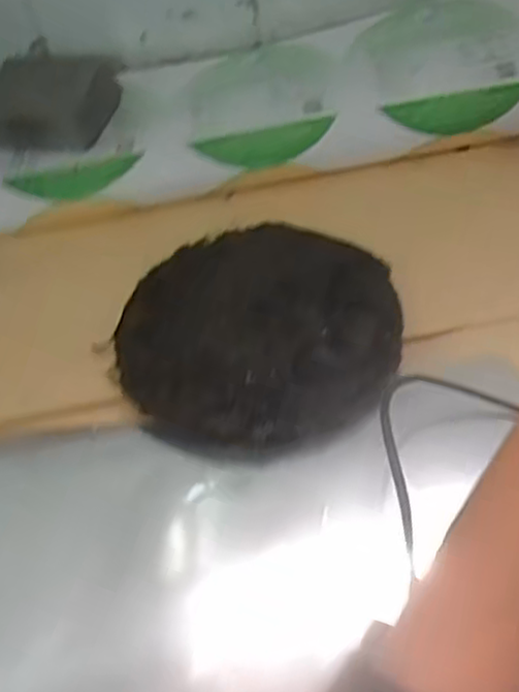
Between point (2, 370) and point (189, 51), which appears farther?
point (189, 51)

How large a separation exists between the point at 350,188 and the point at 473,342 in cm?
16.4

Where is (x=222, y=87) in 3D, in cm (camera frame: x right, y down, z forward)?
(-3.3, -23.2, 65.8)

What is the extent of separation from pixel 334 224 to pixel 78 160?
8.67 inches

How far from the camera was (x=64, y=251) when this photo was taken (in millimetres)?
585

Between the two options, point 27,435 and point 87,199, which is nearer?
point 27,435

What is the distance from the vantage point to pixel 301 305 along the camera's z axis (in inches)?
20.26

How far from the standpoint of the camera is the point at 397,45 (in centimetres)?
62.8

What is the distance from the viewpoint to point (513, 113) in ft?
1.975

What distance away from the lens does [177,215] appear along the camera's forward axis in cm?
59.6

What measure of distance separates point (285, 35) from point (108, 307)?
33.2cm

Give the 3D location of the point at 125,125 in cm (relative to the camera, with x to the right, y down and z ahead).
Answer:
(-11.3, -18.6, 61.9)

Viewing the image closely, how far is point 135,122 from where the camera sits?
0.620m

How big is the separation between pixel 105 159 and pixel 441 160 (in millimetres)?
277

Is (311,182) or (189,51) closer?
(311,182)

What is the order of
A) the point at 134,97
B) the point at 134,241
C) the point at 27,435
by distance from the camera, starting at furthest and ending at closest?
the point at 134,97
the point at 134,241
the point at 27,435

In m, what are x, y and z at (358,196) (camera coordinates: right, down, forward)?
(0.078, -0.118, 0.578)

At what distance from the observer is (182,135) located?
2.006 ft

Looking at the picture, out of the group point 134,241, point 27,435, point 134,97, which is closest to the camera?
point 27,435

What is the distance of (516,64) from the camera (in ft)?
1.972

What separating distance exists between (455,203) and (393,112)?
0.097m

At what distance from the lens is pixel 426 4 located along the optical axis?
661 mm

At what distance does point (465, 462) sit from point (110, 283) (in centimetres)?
29.1
